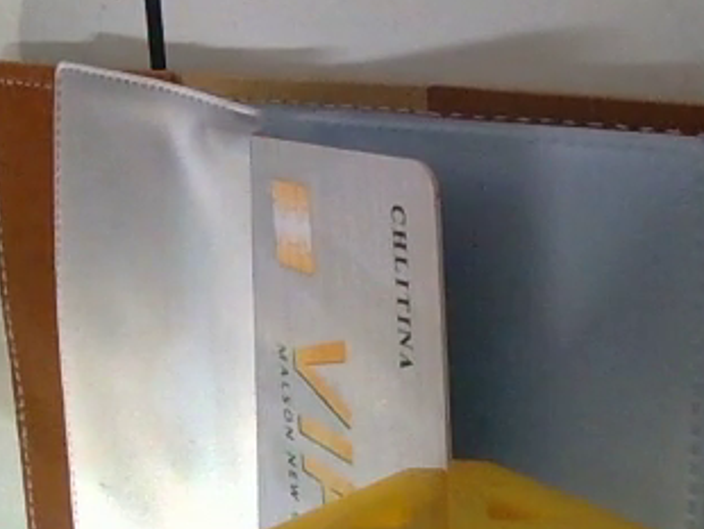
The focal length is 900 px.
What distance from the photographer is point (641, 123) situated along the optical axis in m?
0.092

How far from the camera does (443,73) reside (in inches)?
4.30

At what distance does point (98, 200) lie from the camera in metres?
0.150

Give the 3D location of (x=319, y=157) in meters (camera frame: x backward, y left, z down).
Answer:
(-0.101, 0.004, -0.012)

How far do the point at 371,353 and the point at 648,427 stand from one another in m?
0.030

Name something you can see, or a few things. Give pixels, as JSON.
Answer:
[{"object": "clear sleeve", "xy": [153, 314]}]

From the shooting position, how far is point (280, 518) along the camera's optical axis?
0.403 ft

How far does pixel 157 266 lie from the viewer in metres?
0.143

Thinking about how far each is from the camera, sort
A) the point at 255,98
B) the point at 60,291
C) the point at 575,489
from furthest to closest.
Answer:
the point at 60,291 > the point at 255,98 > the point at 575,489

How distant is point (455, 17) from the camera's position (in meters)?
0.107

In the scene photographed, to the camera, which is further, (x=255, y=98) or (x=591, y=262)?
(x=255, y=98)

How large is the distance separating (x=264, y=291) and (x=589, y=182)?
1.77 inches

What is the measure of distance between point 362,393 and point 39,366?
10.3 cm

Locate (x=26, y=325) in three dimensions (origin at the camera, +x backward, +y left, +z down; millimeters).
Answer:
(-184, 64, 12)

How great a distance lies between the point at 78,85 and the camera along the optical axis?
0.147 m

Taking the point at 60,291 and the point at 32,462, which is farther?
the point at 32,462

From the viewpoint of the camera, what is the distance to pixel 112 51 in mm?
151

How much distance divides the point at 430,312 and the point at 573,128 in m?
0.024
